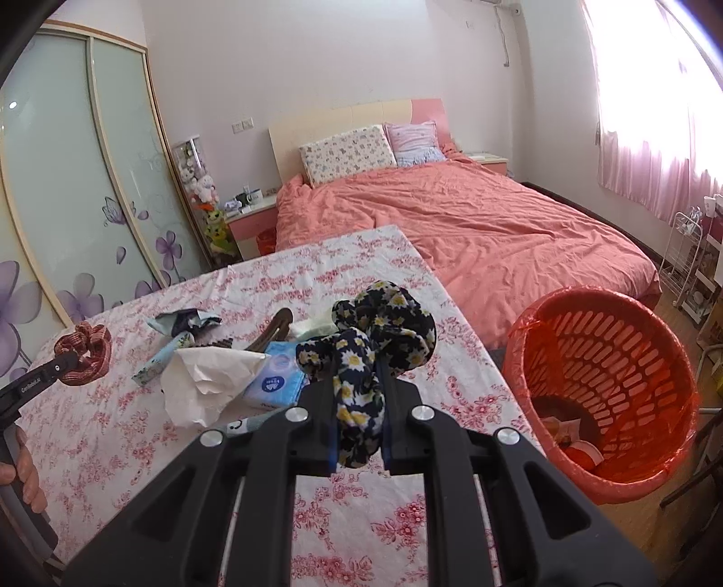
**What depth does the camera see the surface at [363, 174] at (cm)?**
189.9

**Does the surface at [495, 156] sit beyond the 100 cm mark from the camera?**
Yes

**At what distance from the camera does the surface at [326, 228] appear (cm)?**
125.2

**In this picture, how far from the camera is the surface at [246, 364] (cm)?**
22.8

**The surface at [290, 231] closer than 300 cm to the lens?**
Yes

